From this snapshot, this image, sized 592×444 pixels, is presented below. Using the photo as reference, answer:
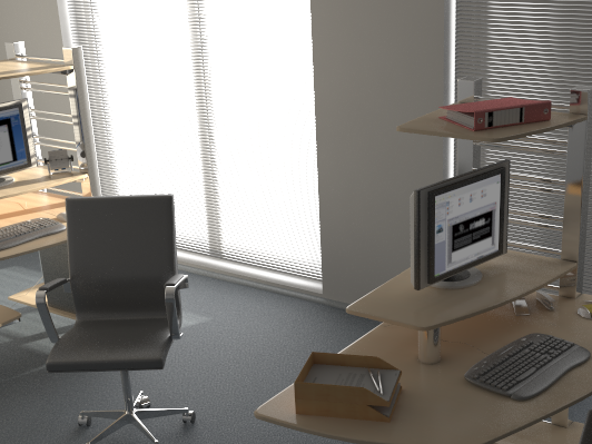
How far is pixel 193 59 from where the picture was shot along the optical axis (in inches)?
237

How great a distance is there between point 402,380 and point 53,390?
7.54 feet

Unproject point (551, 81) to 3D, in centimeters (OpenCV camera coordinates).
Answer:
(121, -66, 470)

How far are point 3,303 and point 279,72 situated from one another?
2213 mm

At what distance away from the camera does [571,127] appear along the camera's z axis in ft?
12.2

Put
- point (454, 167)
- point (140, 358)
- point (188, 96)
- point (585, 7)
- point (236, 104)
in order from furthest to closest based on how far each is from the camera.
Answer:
point (188, 96) > point (236, 104) > point (454, 167) > point (585, 7) > point (140, 358)

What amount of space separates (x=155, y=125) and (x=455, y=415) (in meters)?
3.78

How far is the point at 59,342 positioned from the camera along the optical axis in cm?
421

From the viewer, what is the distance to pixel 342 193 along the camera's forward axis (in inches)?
219

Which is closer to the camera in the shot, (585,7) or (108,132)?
(585,7)

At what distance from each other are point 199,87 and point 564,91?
240cm

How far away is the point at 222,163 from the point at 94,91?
115 centimetres

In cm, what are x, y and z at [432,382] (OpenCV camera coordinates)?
(46, 54, 330)

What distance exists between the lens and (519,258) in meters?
3.92

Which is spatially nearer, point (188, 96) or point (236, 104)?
point (236, 104)

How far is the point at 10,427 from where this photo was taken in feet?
15.2

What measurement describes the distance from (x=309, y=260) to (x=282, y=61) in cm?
118

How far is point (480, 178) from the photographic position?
11.9ft

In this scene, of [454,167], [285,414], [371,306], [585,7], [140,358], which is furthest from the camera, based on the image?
[454,167]

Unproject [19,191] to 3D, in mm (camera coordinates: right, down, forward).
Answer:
(-1435, -152, 5190)

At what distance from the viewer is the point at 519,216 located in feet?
16.4

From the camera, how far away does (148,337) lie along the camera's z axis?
4.21 meters

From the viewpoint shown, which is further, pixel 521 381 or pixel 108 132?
pixel 108 132
